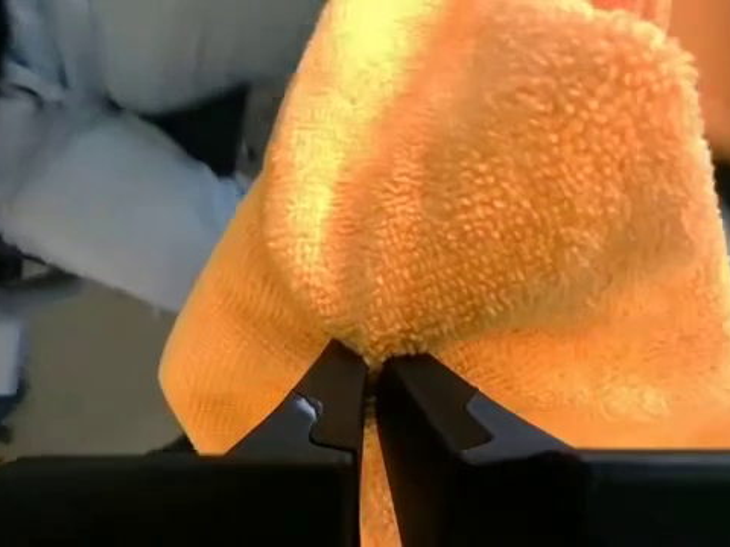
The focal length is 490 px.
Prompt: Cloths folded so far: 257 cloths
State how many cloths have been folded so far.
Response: So far, 257 cloths have been folded.

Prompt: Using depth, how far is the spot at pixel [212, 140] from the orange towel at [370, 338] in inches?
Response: I get 24.5 inches.

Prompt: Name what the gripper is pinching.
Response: an orange fuzzy cloth

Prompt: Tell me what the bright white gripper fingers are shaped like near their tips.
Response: The fingers are black, not white; they taper towards the tips.

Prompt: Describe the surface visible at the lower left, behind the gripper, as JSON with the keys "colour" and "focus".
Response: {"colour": "greyish tan", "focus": "blurry"}

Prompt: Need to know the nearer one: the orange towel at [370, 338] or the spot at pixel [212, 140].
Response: The orange towel at [370, 338], it seems.

